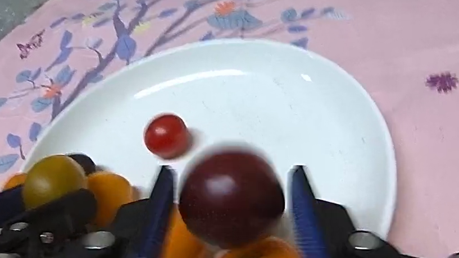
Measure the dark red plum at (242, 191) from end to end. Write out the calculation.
Real span ≈ 3.6 cm
Edge pixels: (183, 221), (276, 175)
Span in the image = sqrt((276 - 183)^2 + (221 - 175)^2) = 104 px
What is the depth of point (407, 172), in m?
0.184
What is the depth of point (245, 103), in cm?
26.1
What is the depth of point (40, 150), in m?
0.243
